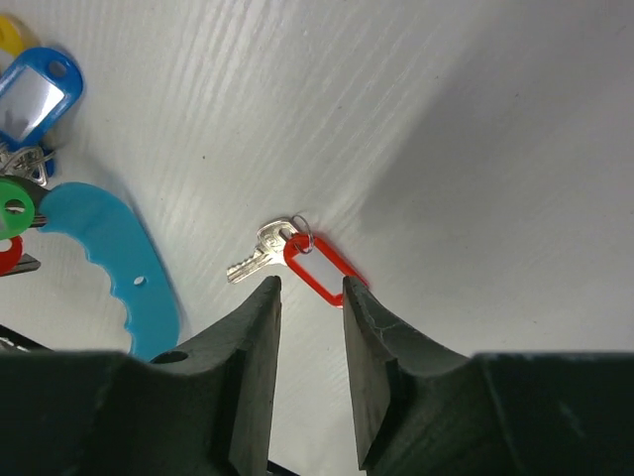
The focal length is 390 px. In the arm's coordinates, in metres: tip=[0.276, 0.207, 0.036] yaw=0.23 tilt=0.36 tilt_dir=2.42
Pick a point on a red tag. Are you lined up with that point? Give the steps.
Red tag: at (10, 258)
Spot straight below the gripper: (325, 244)
Error right in the picture ≈ -0.120 m
Error up in the picture ≈ 0.005 m (as if seen from straight overhead; perspective puts the point's pixel below the landing spot)
Picture right, in the arm's axes = (cos(yaw), sin(yaw)) = (cos(0.23), sin(0.23)) = (0.974, 0.228)
Picture up, in the arm's axes = (-sin(yaw), cos(yaw)) = (-0.228, 0.974)
Move = error right × picture right + error up × picture up = -0.120 × (0.974, 0.228) + 0.005 × (-0.228, 0.974) = (-0.118, -0.022) m
Target = tip + move = (0.276, 0.207) + (-0.118, -0.022) = (0.158, 0.185) m
Length of the move = √((-0.118)² + (-0.022)²) = 0.120 m
Lined up (within 0.02 m)? 0.120 ≥ 0.02, so no
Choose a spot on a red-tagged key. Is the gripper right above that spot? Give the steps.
Red-tagged key: at (322, 267)
Spot straight below the gripper: (325, 244)
Error right in the picture ≈ -0.001 m
Error up in the picture ≈ -0.014 m
Picture right, in the arm's axes = (cos(yaw), sin(yaw)) = (cos(0.23), sin(0.23)) = (0.974, 0.228)
Picture up, in the arm's axes = (-sin(yaw), cos(yaw)) = (-0.228, 0.974)
Move = error right × picture right + error up × picture up = -0.001 × (0.974, 0.228) + (-0.014) × (-0.228, 0.974) = (0.002, -0.014) m
Target = tip + move = (0.276, 0.207) + (0.002, -0.014) = (0.278, 0.193) m
Length of the move = √(0.002² + (-0.014)²) = 0.014 m
Lined up (within 0.02 m)? 0.014 < 0.02, so yes
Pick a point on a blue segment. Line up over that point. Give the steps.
Blue segment: at (84, 212)
Spot straight below the gripper: (325, 244)
Error right in the picture ≈ -0.102 m
Error up in the picture ≈ 0.015 m
Picture right, in the arm's axes = (cos(yaw), sin(yaw)) = (cos(0.23), sin(0.23)) = (0.974, 0.228)
Picture up, in the arm's axes = (-sin(yaw), cos(yaw)) = (-0.228, 0.974)
Move = error right × picture right + error up × picture up = -0.102 × (0.974, 0.228) + 0.015 × (-0.228, 0.974) = (-0.103, -0.009) m
Target = tip + move = (0.276, 0.207) + (-0.103, -0.009) = (0.173, 0.198) m
Length of the move = √((-0.103)² + (-0.009)²) = 0.103 m
Lined up to begin with (within 0.02 m)? 0.103 ≥ 0.02, so no
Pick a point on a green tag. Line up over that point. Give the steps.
Green tag: at (16, 203)
Spot straight below the gripper: (325, 244)
Error right in the picture ≈ -0.116 m
Error up in the picture ≈ 0.026 m
Picture right, in the arm's axes = (cos(yaw), sin(yaw)) = (cos(0.23), sin(0.23)) = (0.974, 0.228)
Picture up, in the arm's axes = (-sin(yaw), cos(yaw)) = (-0.228, 0.974)
Move = error right × picture right + error up × picture up = -0.116 × (0.974, 0.228) + 0.026 × (-0.228, 0.974) = (-0.119, -0.001) m
Target = tip + move = (0.276, 0.207) + (-0.119, -0.001) = (0.157, 0.206) m
Length of the move = √((-0.119)² + (-0.001)²) = 0.119 m
Lined up to begin with (within 0.02 m)? 0.119 ≥ 0.02, so no
